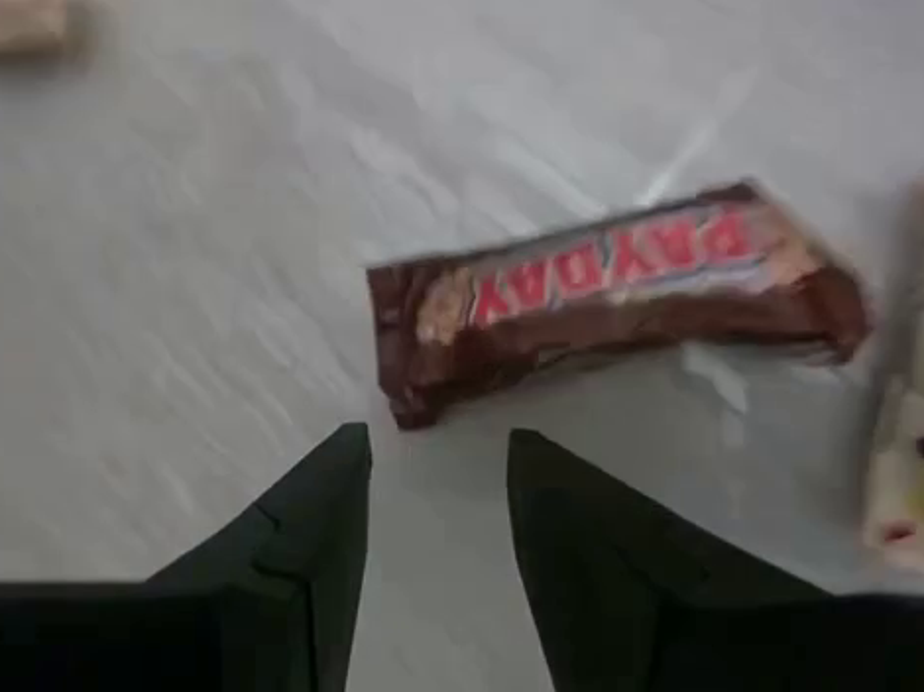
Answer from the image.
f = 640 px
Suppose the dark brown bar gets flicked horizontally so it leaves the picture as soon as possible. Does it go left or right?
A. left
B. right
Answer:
B.
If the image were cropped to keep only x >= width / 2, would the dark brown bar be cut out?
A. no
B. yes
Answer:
A.
